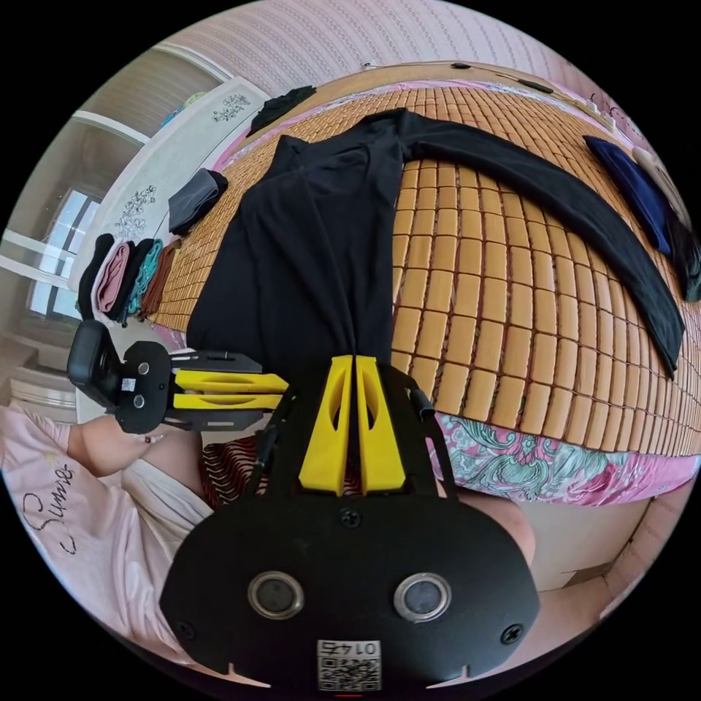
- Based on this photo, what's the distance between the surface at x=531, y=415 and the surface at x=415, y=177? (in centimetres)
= 31.6
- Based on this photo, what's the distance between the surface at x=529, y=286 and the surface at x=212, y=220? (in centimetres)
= 83.4
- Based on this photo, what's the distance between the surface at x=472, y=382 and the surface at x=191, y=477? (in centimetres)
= 55.3
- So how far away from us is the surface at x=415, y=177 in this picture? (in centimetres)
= 21.0
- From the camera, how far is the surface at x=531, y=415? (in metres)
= 0.130
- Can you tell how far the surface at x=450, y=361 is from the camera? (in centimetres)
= 16.8
